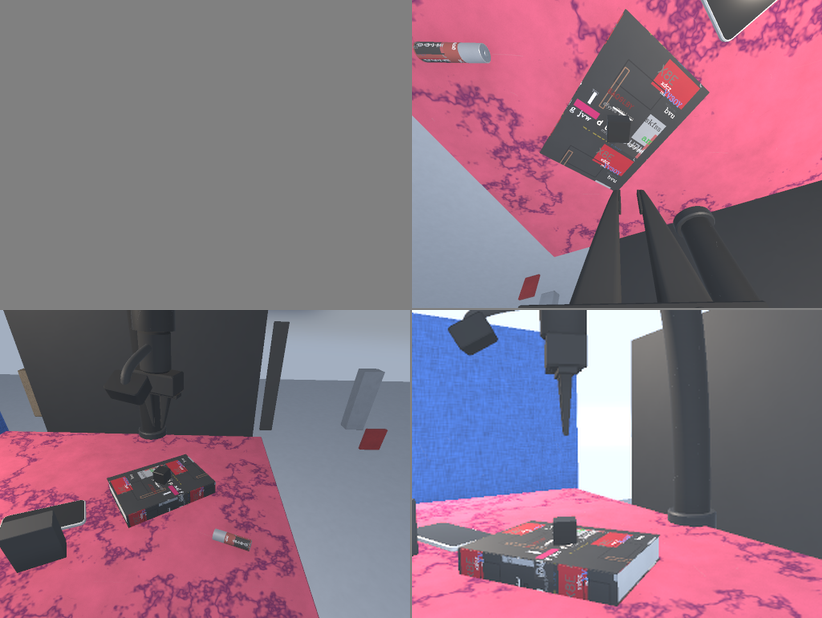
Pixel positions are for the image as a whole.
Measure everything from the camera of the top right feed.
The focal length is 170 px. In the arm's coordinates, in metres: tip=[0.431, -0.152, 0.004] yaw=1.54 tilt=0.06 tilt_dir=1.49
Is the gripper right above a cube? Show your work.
Cube: at (618, 129)
Spot straight below the gripper: (617, 135)
Error right in the picture ~ 0.001 m
Error up in the picture ~ 0.008 m
Picture right, in the arm's axes = (cos(yaw), sin(yaw)) = (cos(1.54), sin(1.54)) = (0.031, 1.000)
Picture up, in the arm's axes = (-sin(yaw), cos(yaw)) = (-1.000, 0.031)
Move = error right * picture right + error up * picture up = 0.001 * (0.031, 1.000) + 0.008 * (-1.000, 0.031) = (-0.008, 0.001) m
Target = tip + move = (0.431, -0.152) + (-0.008, 0.001) = (0.423, -0.151) m
Distance to move = sqrt((-0.008)**2 + 0.001**2) = 0.008 m
Lined up (within 0.02 m)? 0.008 < 0.02, so yes
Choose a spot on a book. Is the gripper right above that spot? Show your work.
Book: at (623, 90)
Spot straight below the gripper: (617, 135)
Error right in the picture ~ 0.009 m
Error up in the picture ~ 0.049 m
Picture right, in the arm's axes = (cos(yaw), sin(yaw)) = (cos(1.54), sin(1.54)) = (0.031, 1.000)
Picture up, in the arm's axes = (-sin(yaw), cos(yaw)) = (-1.000, 0.031)
Move = error right * picture right + error up * picture up = 0.009 * (0.031, 1.000) + 0.049 * (-1.000, 0.031) = (-0.049, 0.011) m
Target = tip + move = (0.431, -0.152) + (-0.049, 0.011) = (0.382, -0.141) m
Distance to move = sqrt((-0.049)**2 + 0.011**2) = 0.050 m
Lined up (within 0.02 m)? 0.050 >= 0.02, so no
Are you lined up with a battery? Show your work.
Battery: at (451, 52)
Spot straight below the gripper: (617, 135)
Error right in the picture ~ -0.185 m
Error up in the picture ~ 0.090 m
Picture right, in the arm's axes = (cos(yaw), sin(yaw)) = (cos(1.54), sin(1.54)) = (0.031, 1.000)
Picture up, in the arm's axes = (-sin(yaw), cos(yaw)) = (-1.000, 0.031)
Move = error right * picture right + error up * picture up = -0.185 * (0.031, 1.000) + 0.090 * (-1.000, 0.031) = (-0.096, -0.182) m
Target = tip + move = (0.431, -0.152) + (-0.096, -0.182) = (0.335, -0.334) m
Distance to move = sqrt((-0.096)**2 + (-0.182)**2) = 0.206 m
Lined up (within 0.02 m)? 0.206 >= 0.02, so no
